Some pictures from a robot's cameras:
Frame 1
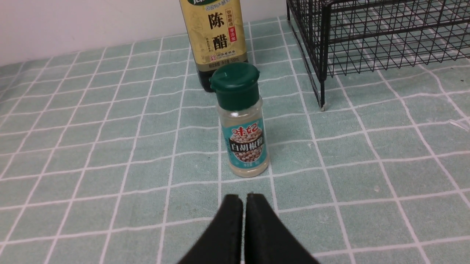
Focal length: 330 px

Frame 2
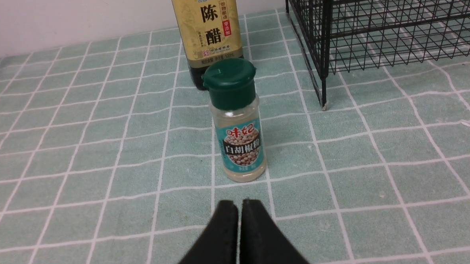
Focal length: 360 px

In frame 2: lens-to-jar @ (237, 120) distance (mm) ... 267
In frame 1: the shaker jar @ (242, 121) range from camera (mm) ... 267
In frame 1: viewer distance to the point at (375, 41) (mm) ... 454
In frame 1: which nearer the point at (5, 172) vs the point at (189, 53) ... point at (5, 172)
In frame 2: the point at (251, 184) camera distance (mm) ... 304
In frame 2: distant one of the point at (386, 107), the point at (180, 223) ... point at (386, 107)
